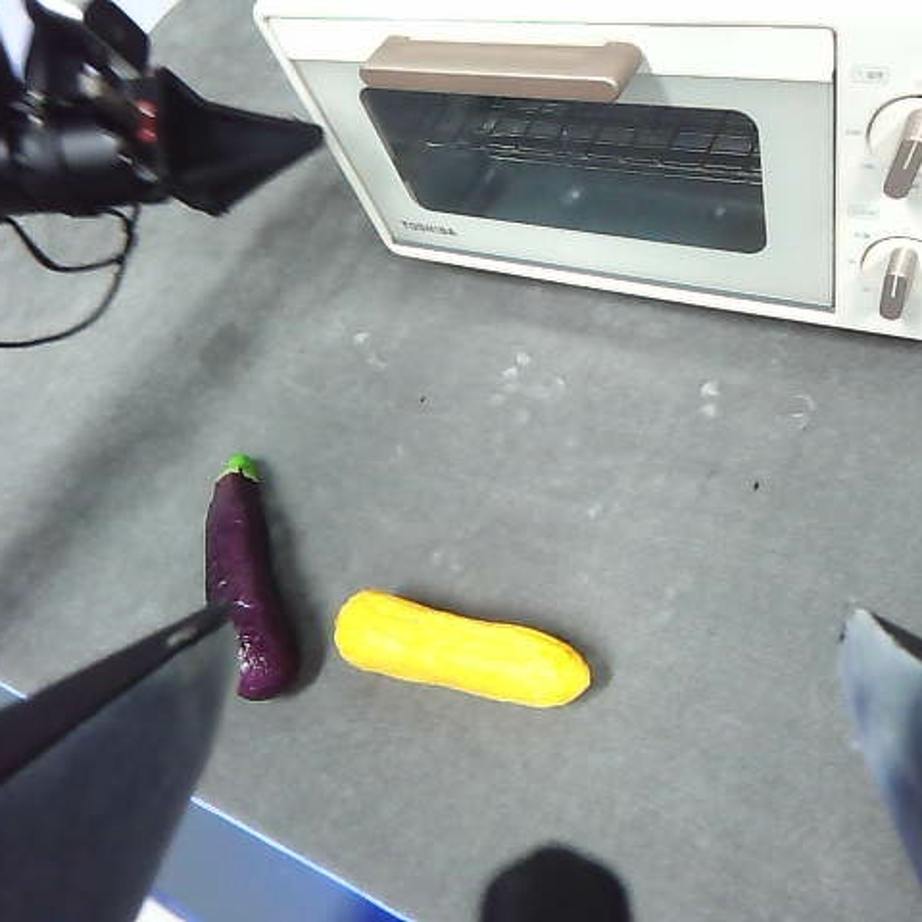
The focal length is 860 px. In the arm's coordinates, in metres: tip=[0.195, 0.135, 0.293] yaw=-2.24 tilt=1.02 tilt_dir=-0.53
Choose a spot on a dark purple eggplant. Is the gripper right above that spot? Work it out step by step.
Dark purple eggplant: pixel (242, 584)
Going straight down, the gripper lands at: (686, 920)
Offset right in the picture ≈ -0.217 m
Offset up in the picture ≈ 0.158 m
Picture right, in the arm's axes = (cos(yaw), sin(yaw)) = (cos(-2.24), sin(-2.24)) = (-0.620, -0.784)
Picture up, in the arm's axes = (-sin(yaw), cos(yaw)) = (0.784, -0.620)
Move = offset right × picture right + offset up × picture up = -0.217 × (-0.620, -0.784) + 0.158 × (0.784, -0.620) = (0.258, 0.072) m
New position = tip + move = (0.195, 0.135) + (0.258, 0.072) = (0.453, 0.207) m
Distance to move = √(0.258² + 0.072²) = 0.268 m
Lined up (within 0.02 m)? 0.268 ≥ 0.02, so no
